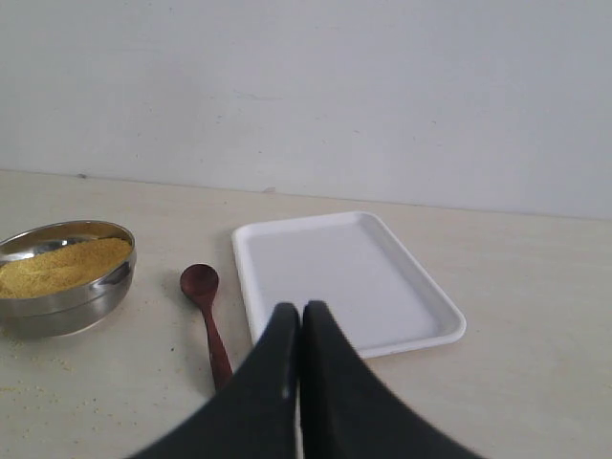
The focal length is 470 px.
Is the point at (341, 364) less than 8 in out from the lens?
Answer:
yes
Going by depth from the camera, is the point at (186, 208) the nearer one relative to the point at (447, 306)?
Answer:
no
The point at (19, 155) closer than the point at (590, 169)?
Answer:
no
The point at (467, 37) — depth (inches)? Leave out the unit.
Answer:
22.7
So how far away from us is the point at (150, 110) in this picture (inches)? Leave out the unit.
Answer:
28.4
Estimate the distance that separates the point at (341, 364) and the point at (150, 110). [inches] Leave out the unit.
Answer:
27.6
